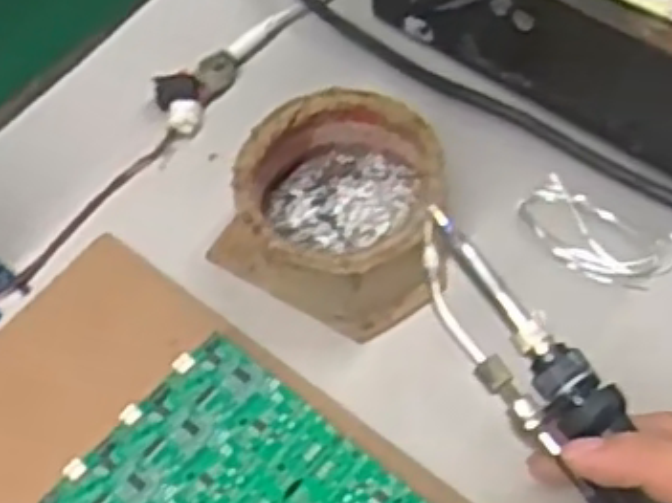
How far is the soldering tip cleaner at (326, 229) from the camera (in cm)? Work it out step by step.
Edges: (356, 89), (356, 341)
Real span: about 10.5 cm
Span in pixels = 341 - 89 = 252 px
Focal length: about 1090 px
Depth = focal length * real span / span in pixels = 1090 * 10.5 / 252 = 45.4 cm
